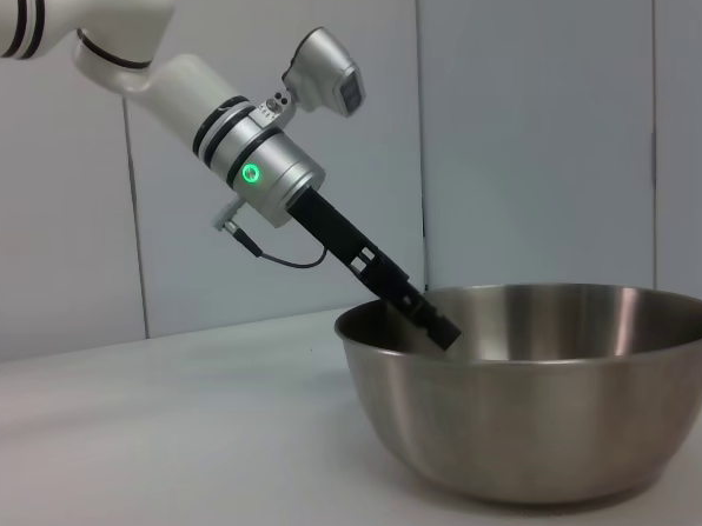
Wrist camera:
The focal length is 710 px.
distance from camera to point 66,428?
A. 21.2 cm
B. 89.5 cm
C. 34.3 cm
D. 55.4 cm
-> D
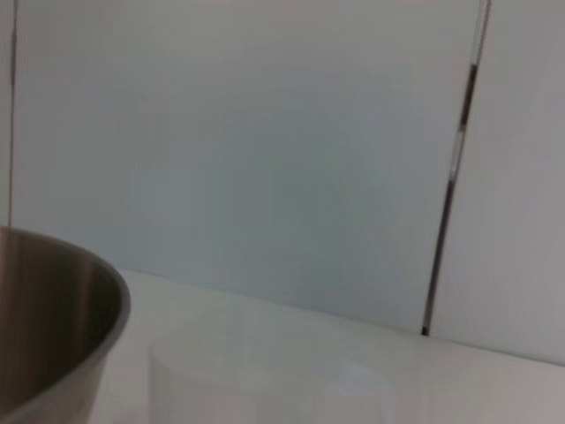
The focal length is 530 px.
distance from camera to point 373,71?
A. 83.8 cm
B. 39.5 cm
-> B
